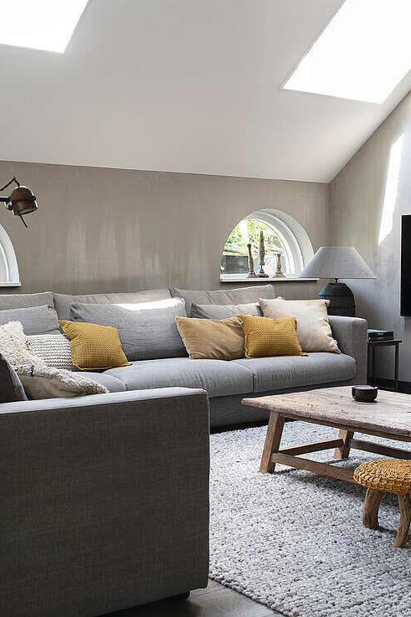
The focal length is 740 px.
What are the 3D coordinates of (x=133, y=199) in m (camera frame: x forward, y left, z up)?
(5.67, 0.55, 0.84)

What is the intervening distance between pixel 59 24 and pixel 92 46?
230 millimetres

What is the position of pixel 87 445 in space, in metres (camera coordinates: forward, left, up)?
(2.03, 0.33, -0.38)

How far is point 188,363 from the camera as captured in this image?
4.66 metres

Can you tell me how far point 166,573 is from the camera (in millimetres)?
2171

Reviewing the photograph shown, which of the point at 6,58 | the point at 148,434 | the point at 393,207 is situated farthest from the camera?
the point at 393,207

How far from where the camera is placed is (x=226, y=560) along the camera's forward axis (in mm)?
2543

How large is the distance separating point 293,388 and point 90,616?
9.91 feet

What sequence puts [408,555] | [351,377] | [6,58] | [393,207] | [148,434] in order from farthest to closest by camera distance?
1. [393,207]
2. [351,377]
3. [6,58]
4. [408,555]
5. [148,434]

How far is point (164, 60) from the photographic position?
4.93m

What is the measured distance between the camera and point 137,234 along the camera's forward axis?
569 centimetres

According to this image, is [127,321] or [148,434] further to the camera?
[127,321]

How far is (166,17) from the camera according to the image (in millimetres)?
4620

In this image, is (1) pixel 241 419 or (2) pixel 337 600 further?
(1) pixel 241 419

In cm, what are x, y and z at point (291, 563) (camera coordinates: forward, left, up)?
(251, -29, -87)

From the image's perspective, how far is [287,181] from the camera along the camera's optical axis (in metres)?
6.57

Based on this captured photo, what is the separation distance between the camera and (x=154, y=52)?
15.8ft

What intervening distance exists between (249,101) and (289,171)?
1036mm

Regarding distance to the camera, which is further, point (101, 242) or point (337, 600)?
point (101, 242)

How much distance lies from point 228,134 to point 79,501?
4230 mm

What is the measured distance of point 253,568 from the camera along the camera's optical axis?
8.08 ft

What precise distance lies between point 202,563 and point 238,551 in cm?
42

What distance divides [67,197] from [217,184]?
1.36 m
